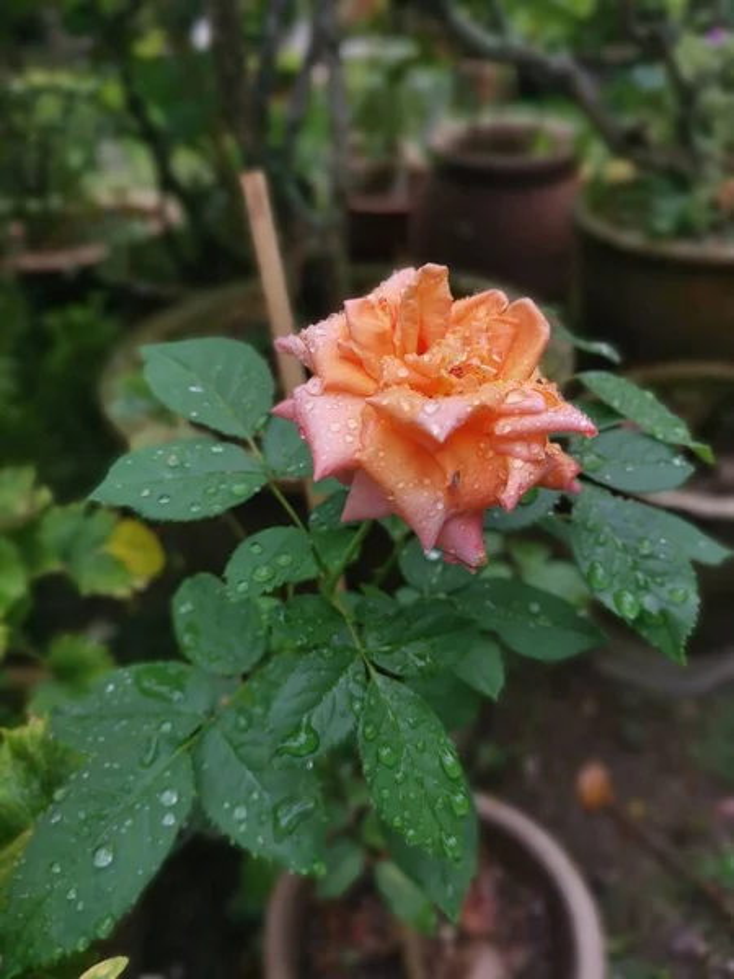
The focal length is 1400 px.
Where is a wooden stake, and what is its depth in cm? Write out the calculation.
Location: (273, 284)
Endpoints: (253, 170), (312, 506)
Apparent span = sqrt((312 - 253)^2 + (506 - 170)^2) = 341 px
Physical span ≈ 15.2 cm
Depth = focal length * physical span / apparent span = 1400 * 15.2 / 341 = 62.4 cm
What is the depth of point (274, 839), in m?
0.54
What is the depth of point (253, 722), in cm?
55.6
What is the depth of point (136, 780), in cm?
53.5
